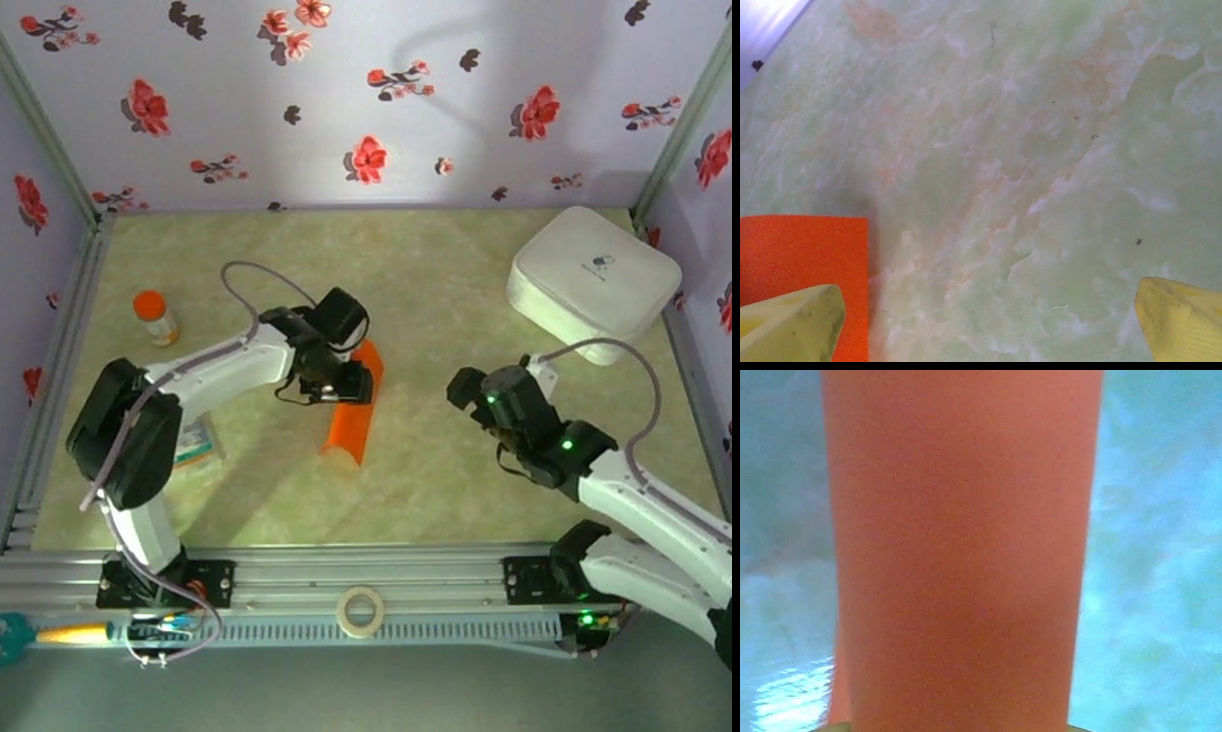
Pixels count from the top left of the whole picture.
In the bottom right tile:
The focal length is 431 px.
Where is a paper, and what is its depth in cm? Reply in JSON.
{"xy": [962, 539], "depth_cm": 5.4}
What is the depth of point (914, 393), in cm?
5.0
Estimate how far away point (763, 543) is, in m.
0.132
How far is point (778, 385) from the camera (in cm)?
12.2
